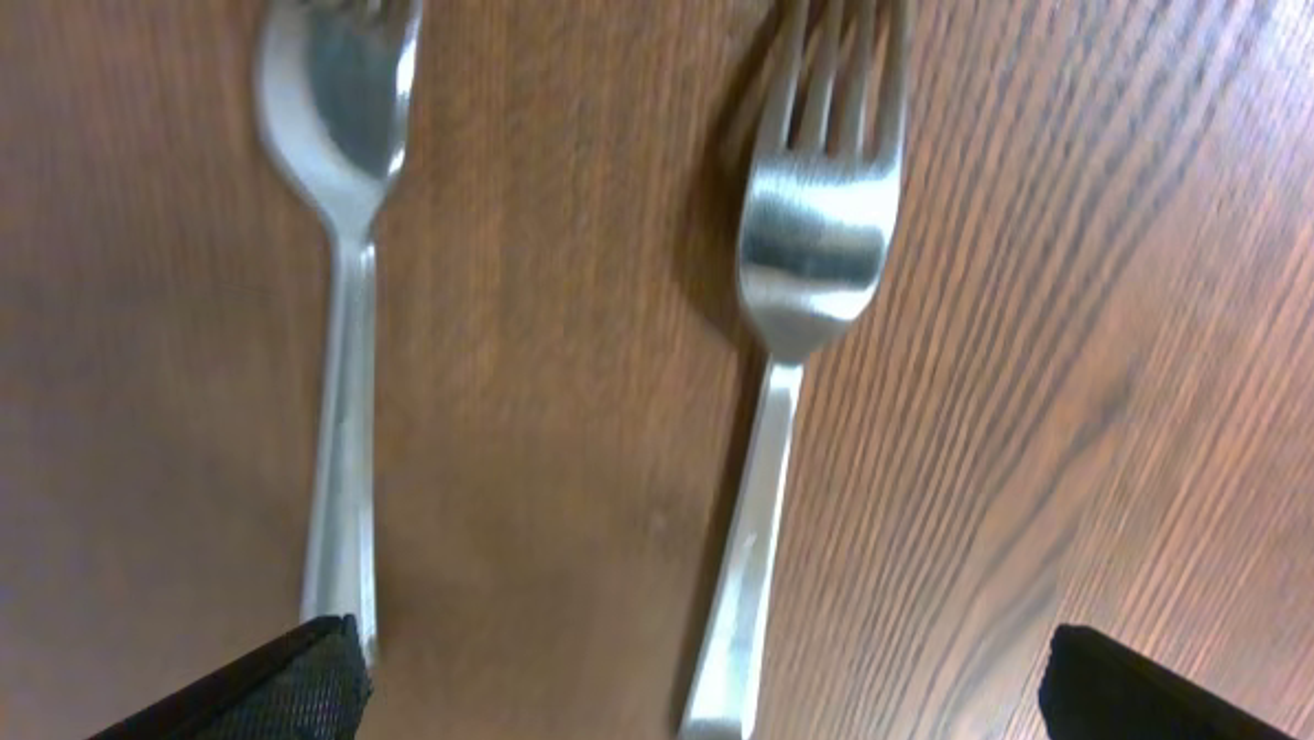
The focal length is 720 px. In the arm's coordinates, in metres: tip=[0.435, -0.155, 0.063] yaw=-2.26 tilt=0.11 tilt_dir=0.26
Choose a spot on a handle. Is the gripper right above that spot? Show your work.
Handle: at (720, 708)
Where the gripper would land: (726, 439)
Gap right in the image ≈ 0.000 m
Gap up in the image ≈ -0.078 m
Image right, in the arm's axes = (cos(yaw), sin(yaw)) = (cos(-2.26), sin(-2.26)) = (-0.636, -0.772)
Image up, in the arm's axes = (-sin(yaw), cos(yaw)) = (0.772, -0.636)
Move = gap right × image right + gap up × image up = 0.000 × (-0.636, -0.772) + (-0.078) × (0.772, -0.636) = (-0.060, 0.050) m
Goal = tip + move = (0.435, -0.155) + (-0.060, 0.050) = (0.375, -0.105) m
Distance to move = √((-0.060)² + 0.050²) = 0.078 m
Lined up (within 0.02 m)? 0.078 ≥ 0.02, so no
